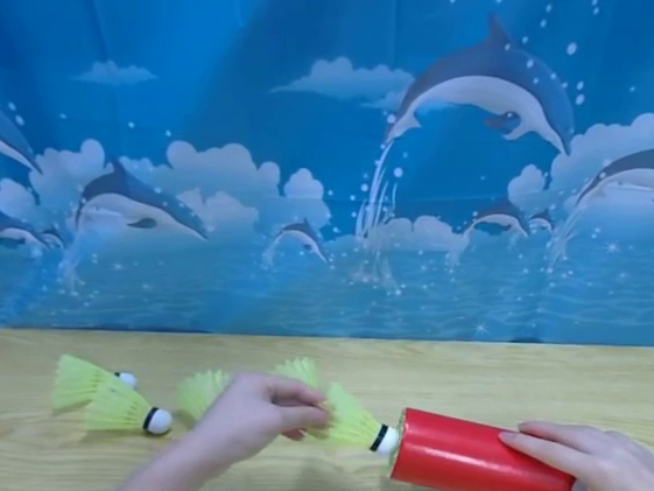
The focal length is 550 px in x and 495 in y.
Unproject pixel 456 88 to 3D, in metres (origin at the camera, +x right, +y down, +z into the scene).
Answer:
(0.124, -0.164, 0.549)

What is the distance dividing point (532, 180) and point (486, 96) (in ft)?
0.38

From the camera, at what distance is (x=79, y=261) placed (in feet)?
2.13

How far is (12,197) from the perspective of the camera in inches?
25.67

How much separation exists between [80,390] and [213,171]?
0.28 meters

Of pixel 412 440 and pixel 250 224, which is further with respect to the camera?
pixel 250 224

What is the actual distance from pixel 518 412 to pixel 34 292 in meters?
0.59

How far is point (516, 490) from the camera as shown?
0.41 m

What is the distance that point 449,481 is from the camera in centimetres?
41.0

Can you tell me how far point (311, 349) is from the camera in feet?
2.28

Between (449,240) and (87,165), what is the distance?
1.314 ft

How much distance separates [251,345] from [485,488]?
0.37 meters

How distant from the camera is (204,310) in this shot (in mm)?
716

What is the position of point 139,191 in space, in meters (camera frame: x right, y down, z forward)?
(-0.196, -0.060, 0.598)

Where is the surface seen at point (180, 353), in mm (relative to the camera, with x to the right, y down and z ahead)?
(-182, 149, 680)

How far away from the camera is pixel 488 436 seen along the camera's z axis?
41.5cm

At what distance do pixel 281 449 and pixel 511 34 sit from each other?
48.4 cm

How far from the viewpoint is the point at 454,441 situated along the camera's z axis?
16.29 inches

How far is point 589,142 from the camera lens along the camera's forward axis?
59.6 cm
